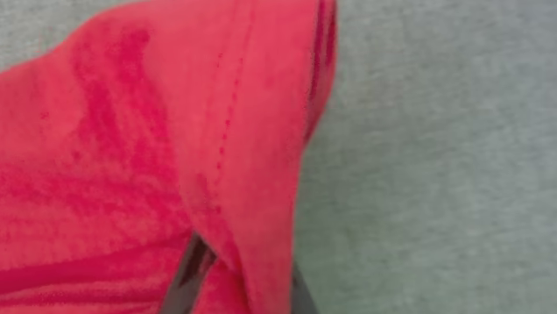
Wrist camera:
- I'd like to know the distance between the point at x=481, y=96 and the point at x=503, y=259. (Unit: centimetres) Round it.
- 4 centimetres
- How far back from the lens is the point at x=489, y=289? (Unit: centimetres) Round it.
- 11 centimetres
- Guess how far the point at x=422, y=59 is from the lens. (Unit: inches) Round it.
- 5 inches
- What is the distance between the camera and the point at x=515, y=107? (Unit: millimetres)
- 116 millimetres
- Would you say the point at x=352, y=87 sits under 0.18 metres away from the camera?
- yes
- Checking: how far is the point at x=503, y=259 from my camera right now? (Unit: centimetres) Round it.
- 11 centimetres
